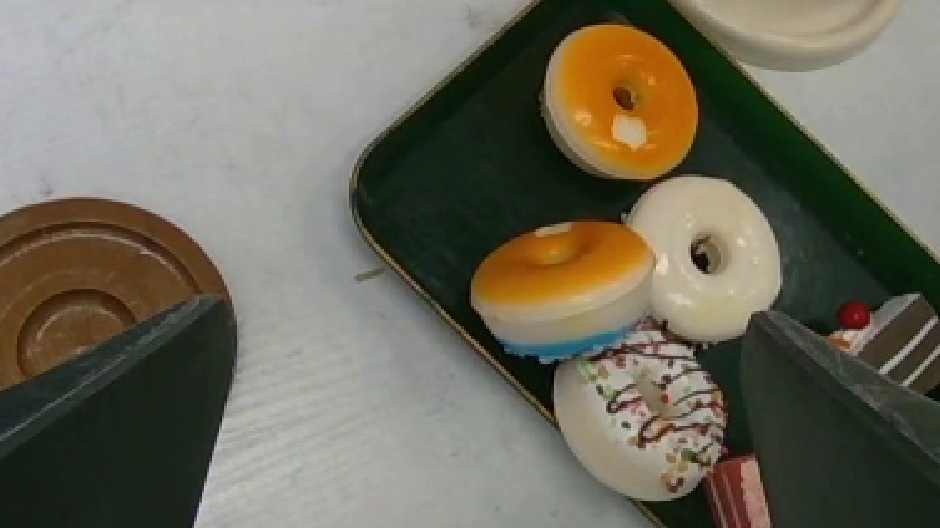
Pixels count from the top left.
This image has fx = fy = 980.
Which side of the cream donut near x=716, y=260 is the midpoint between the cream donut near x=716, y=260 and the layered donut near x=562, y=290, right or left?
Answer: left
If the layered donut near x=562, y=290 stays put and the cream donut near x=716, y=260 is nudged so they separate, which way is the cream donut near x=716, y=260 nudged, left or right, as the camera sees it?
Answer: right
